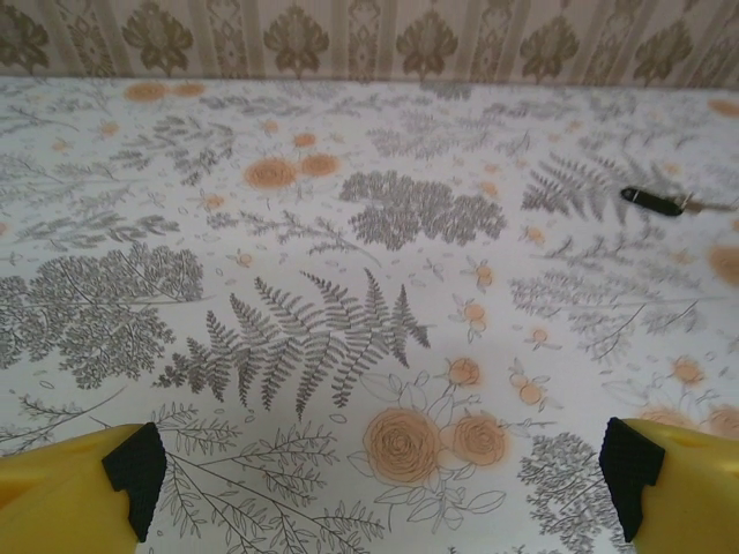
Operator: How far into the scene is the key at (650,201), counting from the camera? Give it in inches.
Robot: 14.7 in
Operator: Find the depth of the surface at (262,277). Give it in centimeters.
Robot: 29.8 cm
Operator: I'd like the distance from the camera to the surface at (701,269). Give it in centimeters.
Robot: 33.0 cm
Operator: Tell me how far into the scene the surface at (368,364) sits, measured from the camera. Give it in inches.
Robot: 10.3 in
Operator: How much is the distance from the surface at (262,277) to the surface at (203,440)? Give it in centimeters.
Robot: 10.9 cm
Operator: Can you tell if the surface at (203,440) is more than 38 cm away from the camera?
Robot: no
